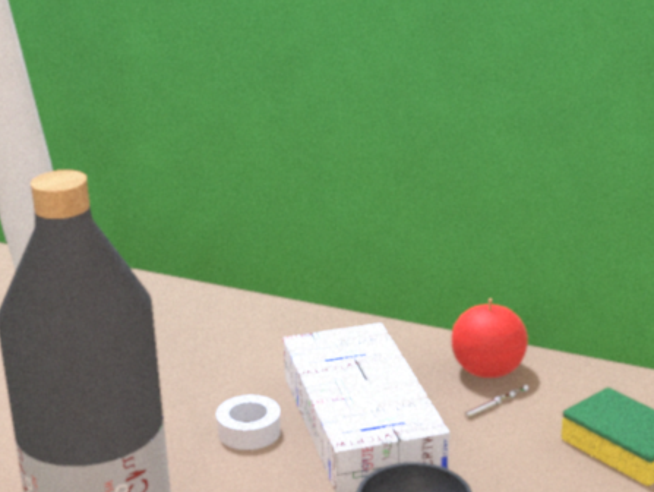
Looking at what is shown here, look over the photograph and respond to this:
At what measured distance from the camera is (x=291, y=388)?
107.0cm

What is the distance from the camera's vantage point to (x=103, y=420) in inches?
27.77

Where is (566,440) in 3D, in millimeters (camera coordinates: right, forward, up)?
(188, 993, -152)

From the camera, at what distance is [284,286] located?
1.547 meters

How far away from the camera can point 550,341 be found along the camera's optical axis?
1.418 metres

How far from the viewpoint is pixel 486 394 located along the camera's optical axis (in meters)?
1.064

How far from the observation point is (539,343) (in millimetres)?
1425

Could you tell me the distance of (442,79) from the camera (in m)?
1.348

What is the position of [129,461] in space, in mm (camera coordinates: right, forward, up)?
(-113, 725, -124)

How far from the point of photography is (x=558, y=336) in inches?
55.54

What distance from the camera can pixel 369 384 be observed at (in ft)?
3.300

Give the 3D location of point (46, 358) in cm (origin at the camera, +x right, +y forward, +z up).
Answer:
(-15.2, 68.5, -6.1)
